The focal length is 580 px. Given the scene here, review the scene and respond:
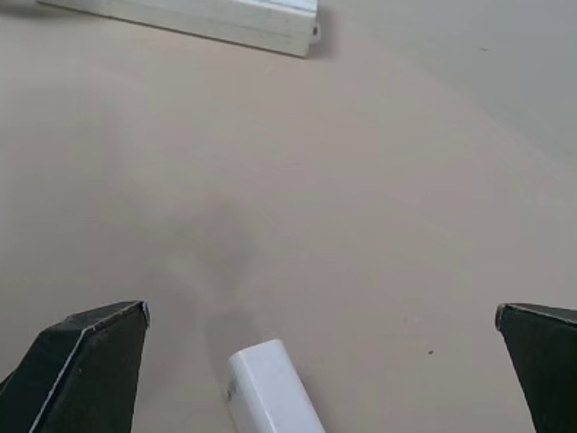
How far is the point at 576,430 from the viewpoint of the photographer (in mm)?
78

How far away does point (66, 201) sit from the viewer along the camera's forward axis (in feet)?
0.924

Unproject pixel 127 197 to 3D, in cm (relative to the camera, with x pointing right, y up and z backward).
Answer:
(-8.2, 0.9, -29.2)

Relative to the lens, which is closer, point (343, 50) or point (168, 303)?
point (168, 303)

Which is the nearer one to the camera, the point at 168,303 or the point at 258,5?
the point at 168,303

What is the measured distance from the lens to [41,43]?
0.345m

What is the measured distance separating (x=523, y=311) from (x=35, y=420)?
74 millimetres

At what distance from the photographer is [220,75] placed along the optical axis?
1.213 feet

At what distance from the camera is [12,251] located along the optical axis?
0.259 meters

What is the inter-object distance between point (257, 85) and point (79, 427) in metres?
0.323

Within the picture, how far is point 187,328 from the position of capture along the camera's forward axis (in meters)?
0.258

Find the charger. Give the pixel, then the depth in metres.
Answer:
(276, 414), 0.205 metres

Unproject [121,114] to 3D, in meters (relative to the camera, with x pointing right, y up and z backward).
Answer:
(-0.094, 0.057, -0.327)

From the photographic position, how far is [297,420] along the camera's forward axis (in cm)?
20.4

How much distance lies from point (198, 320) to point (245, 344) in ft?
0.080

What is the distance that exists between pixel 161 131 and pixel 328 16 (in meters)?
0.172

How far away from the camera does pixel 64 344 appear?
2.80 inches
